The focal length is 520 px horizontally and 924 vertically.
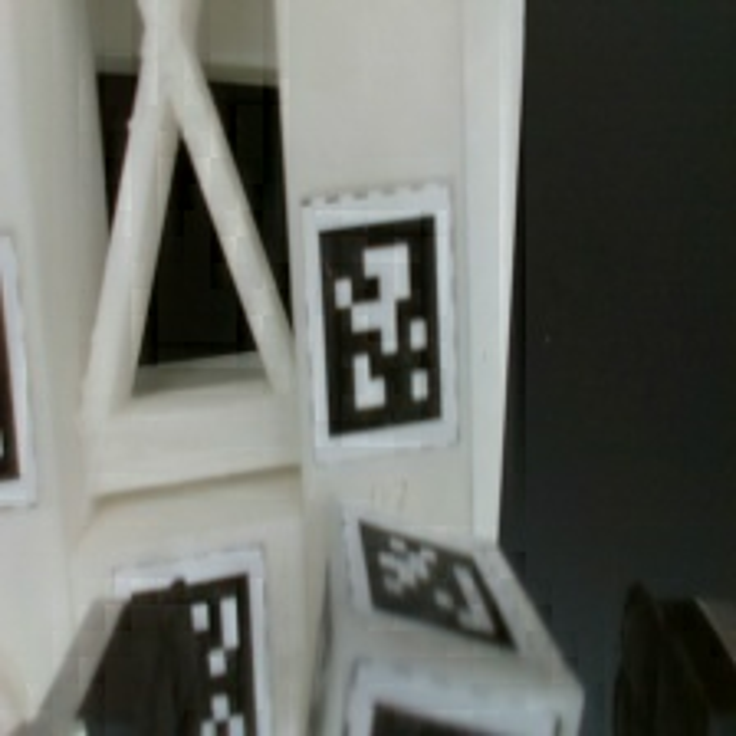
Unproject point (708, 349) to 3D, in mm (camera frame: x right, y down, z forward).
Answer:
(126, -3, 196)

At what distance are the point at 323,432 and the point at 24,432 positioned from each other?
0.052 meters

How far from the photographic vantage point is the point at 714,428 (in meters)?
0.200

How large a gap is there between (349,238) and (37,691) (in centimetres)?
7.3

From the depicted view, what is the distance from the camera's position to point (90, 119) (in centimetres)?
11.1

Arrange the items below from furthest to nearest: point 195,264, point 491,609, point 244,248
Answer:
point 195,264
point 244,248
point 491,609

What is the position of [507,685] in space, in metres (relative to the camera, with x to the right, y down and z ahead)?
(0.017, 0.023, 0.066)

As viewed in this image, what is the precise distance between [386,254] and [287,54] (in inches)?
1.01

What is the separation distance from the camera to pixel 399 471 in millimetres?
97

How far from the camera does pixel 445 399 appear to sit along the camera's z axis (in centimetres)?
9.6

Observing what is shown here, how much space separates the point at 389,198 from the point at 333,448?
0.090ft

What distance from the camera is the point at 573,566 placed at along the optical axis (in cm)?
20.1

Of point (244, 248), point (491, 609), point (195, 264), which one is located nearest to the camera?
point (491, 609)

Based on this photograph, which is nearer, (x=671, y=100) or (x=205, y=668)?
(x=205, y=668)

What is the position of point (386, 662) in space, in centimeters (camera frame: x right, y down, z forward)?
(0.2, 2.1, 6.4)

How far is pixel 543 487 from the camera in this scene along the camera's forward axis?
0.196 m

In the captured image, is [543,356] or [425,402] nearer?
[425,402]

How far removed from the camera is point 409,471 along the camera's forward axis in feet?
0.318

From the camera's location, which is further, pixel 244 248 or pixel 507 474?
pixel 507 474

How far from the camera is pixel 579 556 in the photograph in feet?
0.659

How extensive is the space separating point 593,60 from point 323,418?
0.448 feet

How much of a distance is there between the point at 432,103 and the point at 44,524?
80mm

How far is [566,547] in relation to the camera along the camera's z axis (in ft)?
0.656
